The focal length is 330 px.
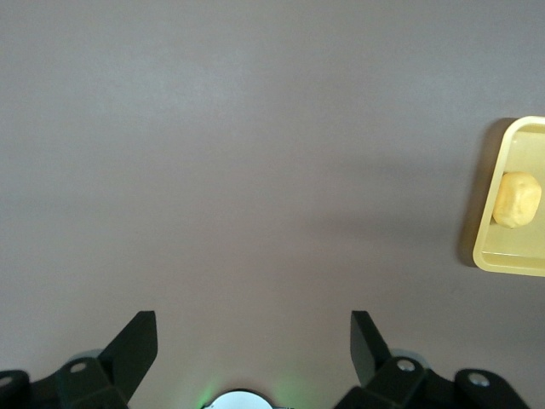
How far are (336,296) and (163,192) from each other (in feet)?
1.181

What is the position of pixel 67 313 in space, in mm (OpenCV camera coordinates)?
(-411, 210, 648)

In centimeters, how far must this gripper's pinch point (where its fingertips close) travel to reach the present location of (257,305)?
47.0

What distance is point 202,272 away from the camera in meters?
0.608

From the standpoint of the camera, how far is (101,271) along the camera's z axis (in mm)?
621

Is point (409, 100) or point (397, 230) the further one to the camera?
point (397, 230)

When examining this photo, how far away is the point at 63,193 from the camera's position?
23.07 inches

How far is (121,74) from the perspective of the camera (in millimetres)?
529

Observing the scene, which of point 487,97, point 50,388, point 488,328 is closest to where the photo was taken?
point 50,388

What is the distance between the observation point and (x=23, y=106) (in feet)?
1.810

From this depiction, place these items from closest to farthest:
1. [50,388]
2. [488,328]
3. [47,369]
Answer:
1. [50,388]
2. [488,328]
3. [47,369]

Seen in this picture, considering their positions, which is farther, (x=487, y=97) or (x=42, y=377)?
(x=42, y=377)

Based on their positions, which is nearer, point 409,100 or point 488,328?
point 409,100

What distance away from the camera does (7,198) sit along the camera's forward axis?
595 millimetres

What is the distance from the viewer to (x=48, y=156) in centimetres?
57.0

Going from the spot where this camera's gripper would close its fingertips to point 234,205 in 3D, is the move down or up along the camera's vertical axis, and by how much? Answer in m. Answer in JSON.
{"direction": "up", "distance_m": 0.066}

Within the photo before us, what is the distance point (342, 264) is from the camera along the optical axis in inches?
23.08

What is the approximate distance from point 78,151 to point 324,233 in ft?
1.466

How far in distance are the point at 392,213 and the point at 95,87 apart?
0.535 m

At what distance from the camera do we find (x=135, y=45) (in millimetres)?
517

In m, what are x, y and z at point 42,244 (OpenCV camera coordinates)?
(-0.437, 0.067, 0.614)

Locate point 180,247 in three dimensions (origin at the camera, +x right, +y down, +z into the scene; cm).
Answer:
(-17.2, 7.1, 59.8)

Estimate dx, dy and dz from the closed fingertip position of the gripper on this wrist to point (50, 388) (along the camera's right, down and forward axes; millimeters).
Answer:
(-59, -7, -63)

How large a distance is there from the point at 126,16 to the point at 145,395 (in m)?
0.714

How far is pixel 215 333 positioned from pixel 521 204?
1.877 ft

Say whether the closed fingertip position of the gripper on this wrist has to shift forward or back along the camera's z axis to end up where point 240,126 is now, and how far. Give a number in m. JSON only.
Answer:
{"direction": "forward", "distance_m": 0.376}

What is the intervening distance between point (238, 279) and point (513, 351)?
1.729 ft
